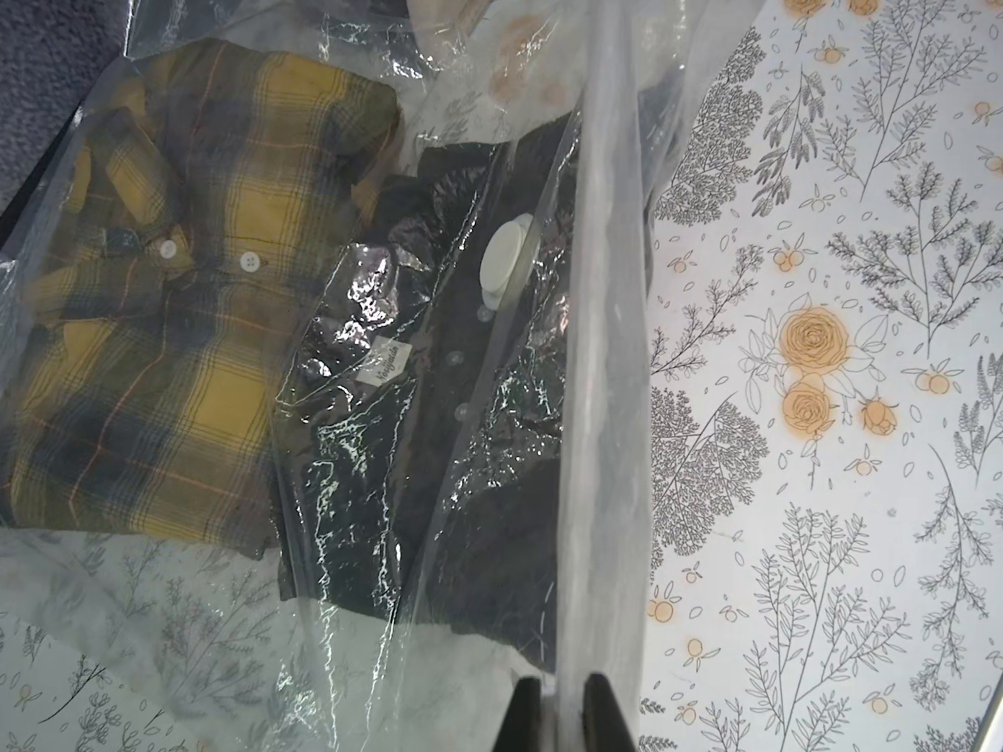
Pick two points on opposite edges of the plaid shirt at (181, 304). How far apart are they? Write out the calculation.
Real size: about 31.0 cm
Edges: (112, 531), (259, 53)
Apparent size = sqrt((259 - 112)^2 + (531 - 53)^2) = 500 px
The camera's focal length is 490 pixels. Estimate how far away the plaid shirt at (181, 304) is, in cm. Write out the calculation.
Depth = focal length * real size / apparent size = 490 * 31.0 / 500 = 30.4 cm
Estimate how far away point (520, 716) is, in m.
0.081
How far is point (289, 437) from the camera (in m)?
0.285
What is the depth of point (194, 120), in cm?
33.1
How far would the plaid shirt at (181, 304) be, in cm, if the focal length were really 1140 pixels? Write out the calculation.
Depth = focal length * real size / apparent size = 1140 * 31.0 / 500 = 70.7 cm
